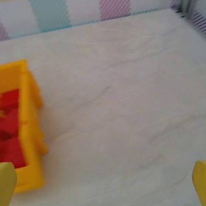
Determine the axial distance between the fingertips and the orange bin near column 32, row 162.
around 0.077 meters
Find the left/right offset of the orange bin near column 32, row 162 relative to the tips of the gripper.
left: 0.077 meters
